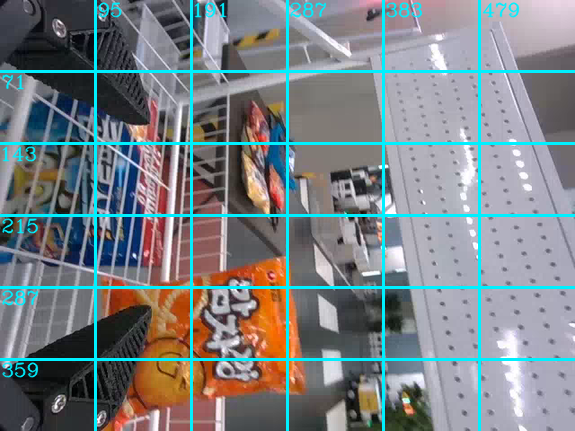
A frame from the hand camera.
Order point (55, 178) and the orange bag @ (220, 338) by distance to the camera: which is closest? The orange bag @ (220, 338)
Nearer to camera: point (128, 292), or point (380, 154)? Point (128, 292)
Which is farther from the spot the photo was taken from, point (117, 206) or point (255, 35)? Point (255, 35)
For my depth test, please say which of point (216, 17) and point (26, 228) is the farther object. Point (216, 17)
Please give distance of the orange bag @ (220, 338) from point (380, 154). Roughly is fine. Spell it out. Two hundred twenty-three centimetres
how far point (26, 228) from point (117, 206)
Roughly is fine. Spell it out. Eleven centimetres
